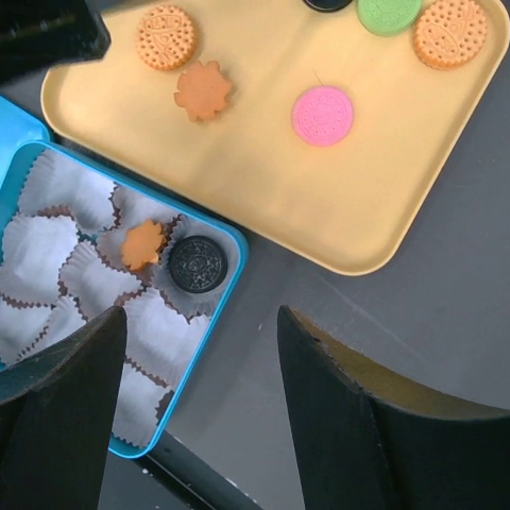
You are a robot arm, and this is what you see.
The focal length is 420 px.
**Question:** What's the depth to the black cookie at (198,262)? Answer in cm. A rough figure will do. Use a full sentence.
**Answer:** From the viewpoint of this photo, the black cookie at (198,262) is 33 cm away.

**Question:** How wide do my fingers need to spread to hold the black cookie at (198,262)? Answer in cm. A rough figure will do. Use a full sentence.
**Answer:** Measured across, the black cookie at (198,262) comes to 5 cm.

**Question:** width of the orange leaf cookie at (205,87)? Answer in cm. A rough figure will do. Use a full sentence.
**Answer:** For the orange leaf cookie at (205,87), the width is 4 cm.

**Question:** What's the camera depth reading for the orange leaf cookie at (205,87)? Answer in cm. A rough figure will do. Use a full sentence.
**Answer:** The orange leaf cookie at (205,87) is at a depth of 32 cm.

